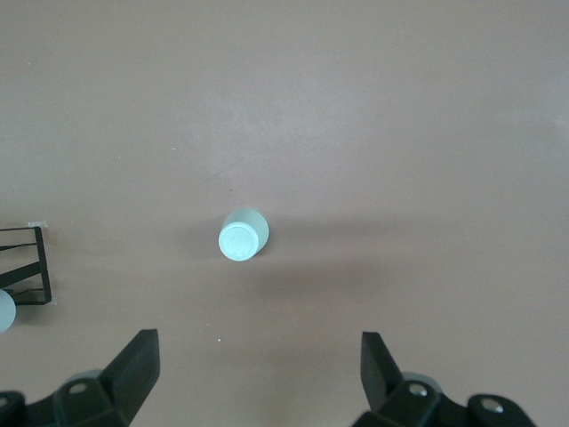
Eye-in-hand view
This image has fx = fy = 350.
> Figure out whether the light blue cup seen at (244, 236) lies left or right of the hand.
Should be left.
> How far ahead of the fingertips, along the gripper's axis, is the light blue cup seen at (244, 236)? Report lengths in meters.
About 0.313 metres, forward only.
